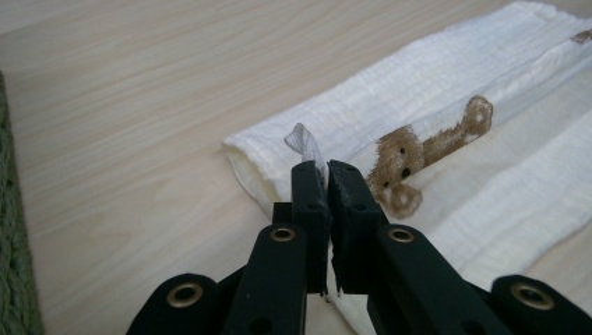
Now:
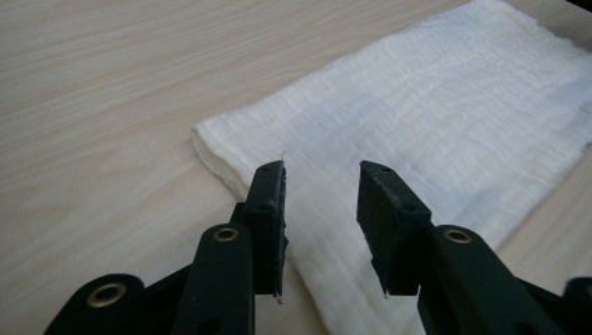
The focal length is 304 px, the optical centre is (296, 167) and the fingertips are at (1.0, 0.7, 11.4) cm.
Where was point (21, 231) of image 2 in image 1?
[91, 255]
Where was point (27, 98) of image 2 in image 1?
[93, 133]
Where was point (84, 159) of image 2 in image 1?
[141, 188]
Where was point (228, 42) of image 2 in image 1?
[264, 71]
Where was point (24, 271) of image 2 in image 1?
[94, 291]
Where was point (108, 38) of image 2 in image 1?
[159, 74]
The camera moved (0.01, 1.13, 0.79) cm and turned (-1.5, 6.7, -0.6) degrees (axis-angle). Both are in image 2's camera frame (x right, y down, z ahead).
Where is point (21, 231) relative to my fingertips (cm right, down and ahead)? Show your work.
Same point in image 1: (91, 255)
Lens distortion: small
Corrected for the turn = (91, 255) rotated by (1.5, -6.7, 0.6) degrees = (35, 252)
Disparity in y = 252 - 231 = 21 px
Pixels from centre = 252 - 167 = 85 px
Depth = (focal length * move down - pixels from centre * move ahead) / disparity = (304 * 1.13 - 85 * 0.79) / 21 = (343.52 - 67.15) / 21 = 276.37 / 21 = 13.2 cm
Right of the camera = (x - centre x) * depth / focal length = (21 - 296) * 13.2 / 304 = -11.9 cm
Down from the camera = (y - centre y) * depth / focal length = (231 - 167) * 13.2 / 304 = 2.8 cm
Offset = (right, down, depth) - fingertips = (-11.9, 2.8, 13.2) - (1.0, 0.7, 11.4) = (-12.9, 2.1, 1.8) cm
Is that point where the fingertips would close? no
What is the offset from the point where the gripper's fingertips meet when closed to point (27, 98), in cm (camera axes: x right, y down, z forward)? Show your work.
Same point in image 1: (93, 133)
Lens distortion: small
Corrected for the turn = (93, 133) rotated by (1.5, -6.7, 0.6) degrees = (37, 119)
Disparity in y = 119 - 98 = 21 px
Pixels from centre = 119 - 167 = -48 px
Depth = (focal length * move down - pixels from centre * move ahead) / disparity = (304 * 1.13 - (-48) * 0.79) / 21 = (343.52 - (-37.92)) / 21 = 381.44 / 21 = 18.2 cm
Right of the camera: about -16.3 cm
Down from the camera: about -4.2 cm
Offset = (right, down, depth) - fingertips = (-16.3, -4.2, 18.2) - (1.0, 0.7, 11.4) = (-17.3, -4.9, 6.8) cm
Is that point where the fingertips would close? no
